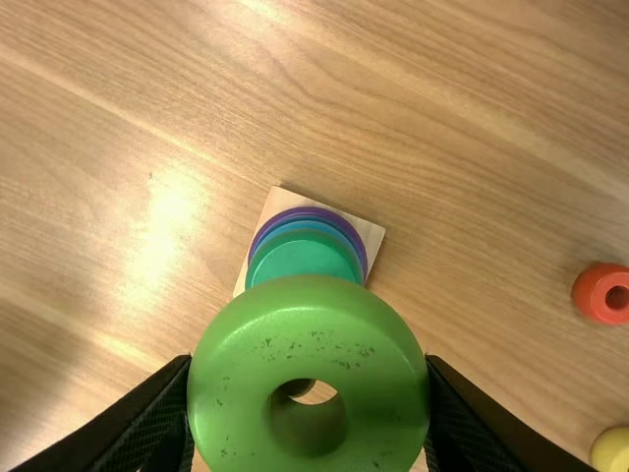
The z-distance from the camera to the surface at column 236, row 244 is 28.2 centimeters.
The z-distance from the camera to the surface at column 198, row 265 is 28.5 centimeters.
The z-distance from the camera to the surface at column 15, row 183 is 28.1 centimeters.
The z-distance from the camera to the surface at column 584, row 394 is 28.9 centimeters.
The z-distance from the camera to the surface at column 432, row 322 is 28.5 centimeters.
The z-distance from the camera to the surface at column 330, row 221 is 22.3 centimeters.
